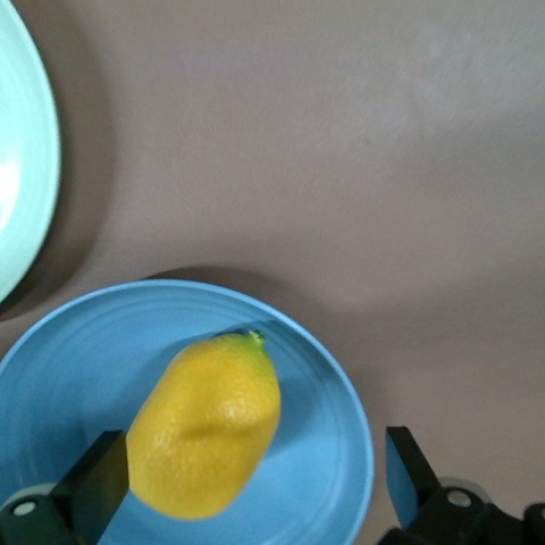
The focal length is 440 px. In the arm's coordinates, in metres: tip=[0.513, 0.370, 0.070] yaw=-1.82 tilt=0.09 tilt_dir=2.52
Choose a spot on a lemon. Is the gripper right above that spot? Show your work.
Lemon: at (206, 426)
Going straight down, the gripper lands at: (262, 404)
Gap right in the picture ≈ -0.022 m
Gap up in the picture ≈ -0.004 m
Picture right, in the arm's axes = (cos(yaw), sin(yaw)) = (cos(-1.82), sin(-1.82)) = (-0.247, -0.969)
Picture up, in the arm's axes = (-sin(yaw), cos(yaw)) = (0.969, -0.247)
Move = gap right · picture right + gap up · picture up = -0.022 · (-0.247, -0.969) + (-0.004) · (0.969, -0.247) = (0.002, 0.022) m
Goal = tip + move = (0.513, 0.370) + (0.002, 0.022) = (0.515, 0.392) m
Length of the move = √(0.002² + 0.022²) = 0.022 m
Lined up (within 0.02 m)? 0.022 ≥ 0.02, so no
